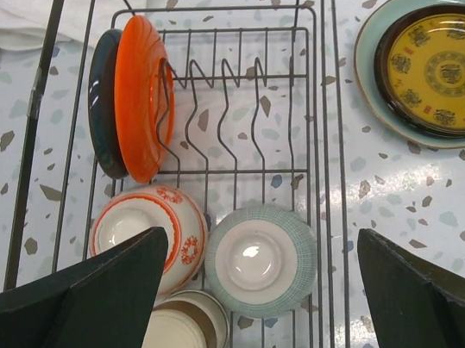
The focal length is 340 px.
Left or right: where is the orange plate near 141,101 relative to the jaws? Left, judging by the image.
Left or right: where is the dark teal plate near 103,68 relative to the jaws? Left, judging by the image.
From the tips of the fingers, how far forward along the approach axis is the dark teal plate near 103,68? The dark teal plate near 103,68 is 15.8 centimeters ahead.
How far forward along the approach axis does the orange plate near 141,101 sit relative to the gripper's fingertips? About 14.2 centimeters, forward only.
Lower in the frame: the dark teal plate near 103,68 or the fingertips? The fingertips are lower in the frame.
